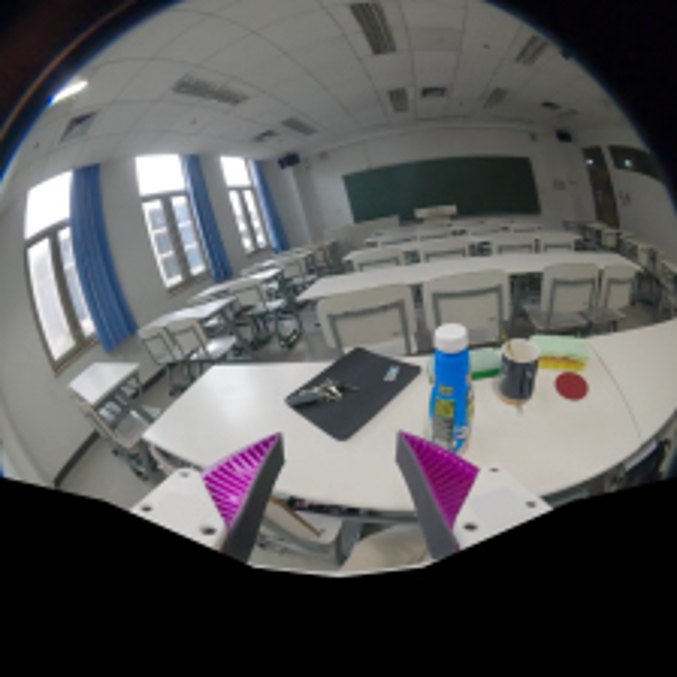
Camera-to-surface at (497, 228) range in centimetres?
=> It's about 258 cm away.
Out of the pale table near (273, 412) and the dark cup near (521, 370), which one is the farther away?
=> The pale table sits farther back.
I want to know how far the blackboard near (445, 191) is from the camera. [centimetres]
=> 464 cm or so.
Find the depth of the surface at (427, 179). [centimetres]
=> The camera is 462 cm from the surface at (427, 179).
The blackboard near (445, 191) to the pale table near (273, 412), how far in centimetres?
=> They're about 573 cm apart.
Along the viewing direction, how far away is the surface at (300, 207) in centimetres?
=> Roughly 498 cm from the viewpoint.
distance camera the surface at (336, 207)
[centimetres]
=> Approximately 532 cm.
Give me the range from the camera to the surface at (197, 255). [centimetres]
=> The camera is 331 cm from the surface at (197, 255).
